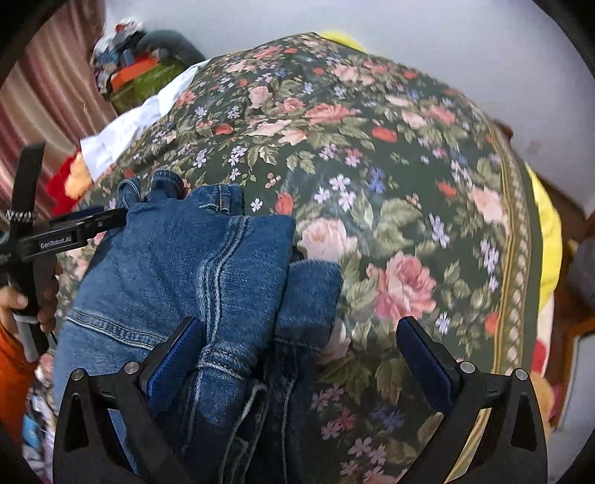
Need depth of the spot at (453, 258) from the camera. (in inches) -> 5.9 in
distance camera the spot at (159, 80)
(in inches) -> 36.0 in
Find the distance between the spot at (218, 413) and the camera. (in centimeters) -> 7.7 cm
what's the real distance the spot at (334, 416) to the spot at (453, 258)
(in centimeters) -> 14.6 cm
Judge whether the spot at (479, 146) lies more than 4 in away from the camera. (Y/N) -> Y
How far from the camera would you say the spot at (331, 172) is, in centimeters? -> 18.1 cm
